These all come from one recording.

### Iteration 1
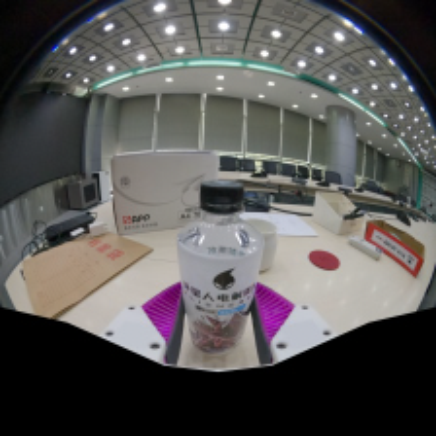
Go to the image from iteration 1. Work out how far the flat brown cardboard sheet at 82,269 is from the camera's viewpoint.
Roughly 258 millimetres.

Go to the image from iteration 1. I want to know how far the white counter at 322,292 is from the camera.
Roughly 249 millimetres.


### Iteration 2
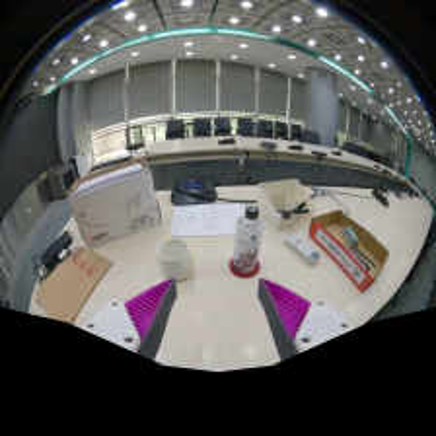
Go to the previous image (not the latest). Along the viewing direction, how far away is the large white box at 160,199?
Roughly 452 millimetres.

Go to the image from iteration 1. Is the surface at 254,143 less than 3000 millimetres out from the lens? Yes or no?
No.

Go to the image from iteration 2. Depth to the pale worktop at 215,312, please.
Roughly 359 millimetres.

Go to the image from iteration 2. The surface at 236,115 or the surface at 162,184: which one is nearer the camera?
The surface at 162,184.

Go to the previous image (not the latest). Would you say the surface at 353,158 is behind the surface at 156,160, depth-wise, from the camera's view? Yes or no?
Yes.

